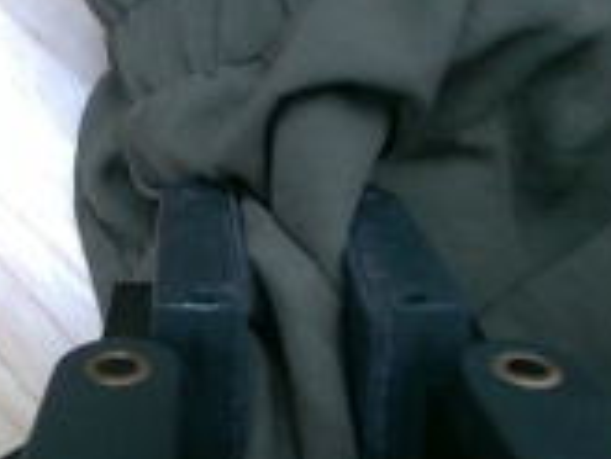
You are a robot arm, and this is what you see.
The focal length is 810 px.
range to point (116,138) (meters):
0.12
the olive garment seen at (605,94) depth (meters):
0.13
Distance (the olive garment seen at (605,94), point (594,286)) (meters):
0.03
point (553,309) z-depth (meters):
0.12
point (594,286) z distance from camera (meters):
0.12
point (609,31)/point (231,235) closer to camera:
point (231,235)
